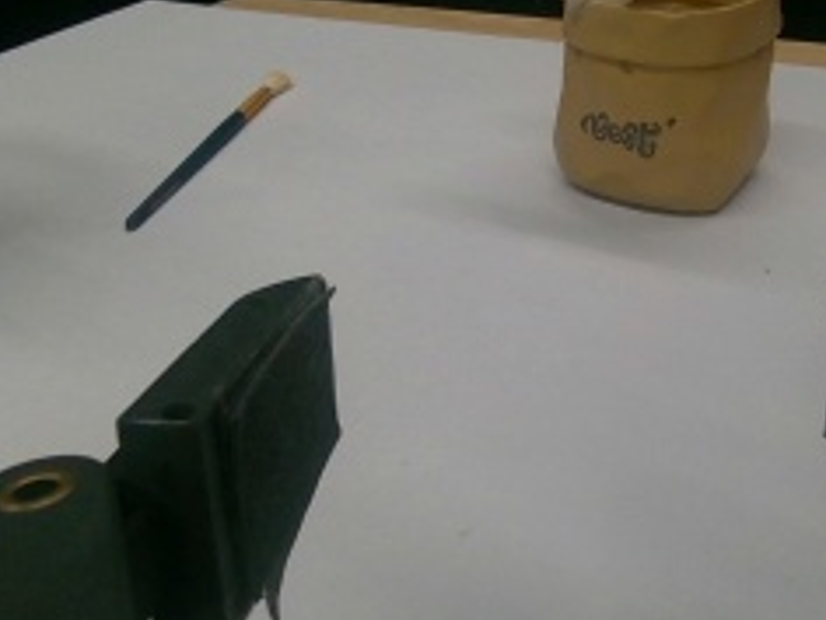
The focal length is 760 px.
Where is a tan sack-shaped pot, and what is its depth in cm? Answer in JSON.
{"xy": [663, 110], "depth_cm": 26.4}
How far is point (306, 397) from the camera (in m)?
0.089
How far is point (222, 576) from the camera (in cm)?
7.1
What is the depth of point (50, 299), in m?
0.288
